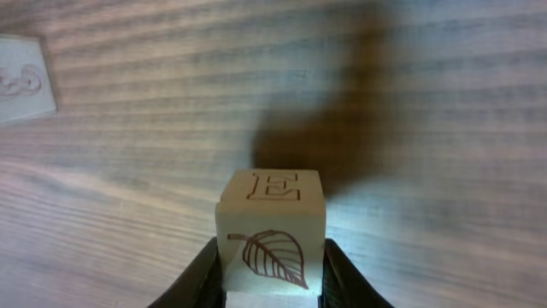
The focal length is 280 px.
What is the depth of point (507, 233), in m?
0.097
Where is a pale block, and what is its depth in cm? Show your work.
Position in the image: (270, 208)
Opposite edges: (217, 231), (325, 233)
Size in pixels = √((325 − 217)² + (233 − 231)²) = 108 px
Real size ≈ 3.2 cm
Distance from the camera = focal length × real size / size in pixels = 280 × 3.2 / 108 = 8.3 cm
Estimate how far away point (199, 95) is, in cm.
10.6
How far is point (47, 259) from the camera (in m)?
0.177
